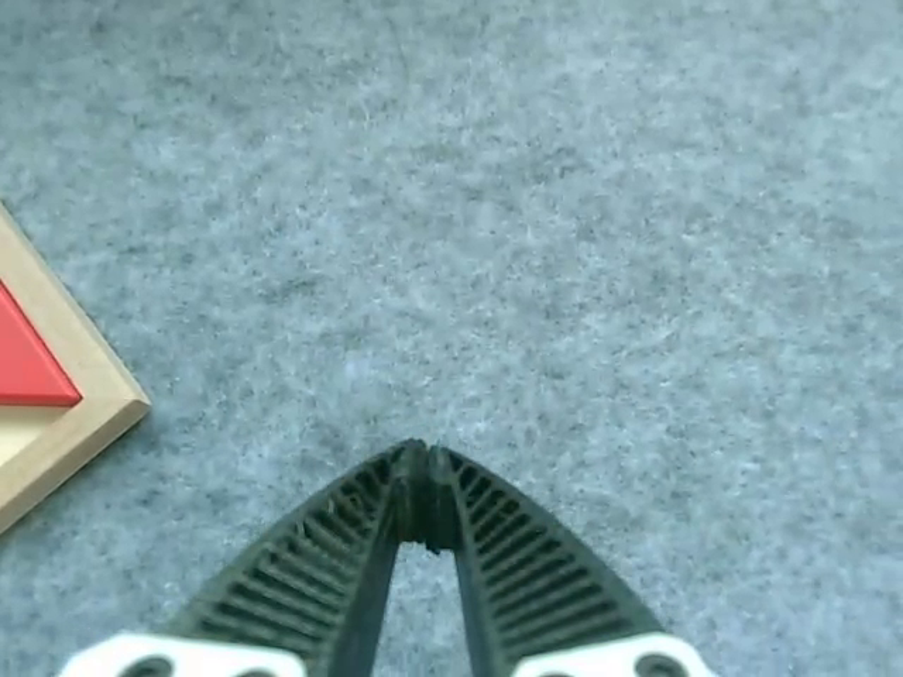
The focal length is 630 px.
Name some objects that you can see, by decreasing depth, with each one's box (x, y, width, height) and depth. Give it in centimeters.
- red triangular block: [0, 282, 82, 124], 16.0 cm
- wooden tray: [0, 205, 150, 328], 15.7 cm

